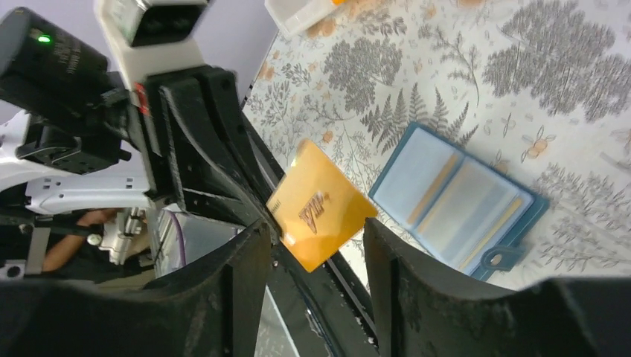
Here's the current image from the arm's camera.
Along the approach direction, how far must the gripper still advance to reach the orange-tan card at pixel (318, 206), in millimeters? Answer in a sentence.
Depth-wise, along the approach, the orange-tan card at pixel (318, 206) lies in front of the fingers by 26 millimeters.
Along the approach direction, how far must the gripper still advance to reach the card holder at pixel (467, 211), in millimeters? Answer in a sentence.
Depth-wise, along the approach, the card holder at pixel (467, 211) lies in front of the fingers by 86 millimeters.
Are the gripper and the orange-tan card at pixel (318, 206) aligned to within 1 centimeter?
no
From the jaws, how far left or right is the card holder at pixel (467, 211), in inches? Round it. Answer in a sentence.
The TCP must translate sideways to align with the card holder at pixel (467, 211), by 5 inches right.
